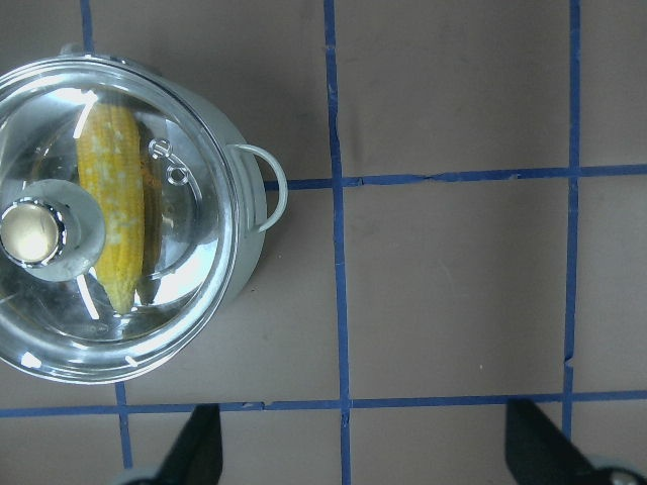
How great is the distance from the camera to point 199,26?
1.525 feet

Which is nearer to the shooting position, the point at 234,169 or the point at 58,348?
the point at 234,169

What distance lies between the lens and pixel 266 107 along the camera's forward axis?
0.472 metres

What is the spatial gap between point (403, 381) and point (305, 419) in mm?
114

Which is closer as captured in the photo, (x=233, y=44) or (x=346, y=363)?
(x=233, y=44)

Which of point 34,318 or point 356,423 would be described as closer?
point 34,318

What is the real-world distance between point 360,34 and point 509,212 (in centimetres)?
23.1

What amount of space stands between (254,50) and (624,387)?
51.8 cm

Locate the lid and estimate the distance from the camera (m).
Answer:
(181, 278), 0.441 m

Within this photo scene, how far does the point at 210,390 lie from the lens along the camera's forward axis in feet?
1.676

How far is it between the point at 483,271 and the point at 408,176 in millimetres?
125

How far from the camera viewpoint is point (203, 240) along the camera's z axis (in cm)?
44.7

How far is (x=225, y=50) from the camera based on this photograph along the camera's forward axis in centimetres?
46.7

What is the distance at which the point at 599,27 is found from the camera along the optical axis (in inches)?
17.78

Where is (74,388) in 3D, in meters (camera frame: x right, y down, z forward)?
(-0.277, 0.161, 0.516)

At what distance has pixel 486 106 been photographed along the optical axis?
0.464 meters

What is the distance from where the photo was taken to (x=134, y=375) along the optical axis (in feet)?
1.223

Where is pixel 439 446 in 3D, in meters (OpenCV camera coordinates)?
(0.123, 0.221, 0.510)
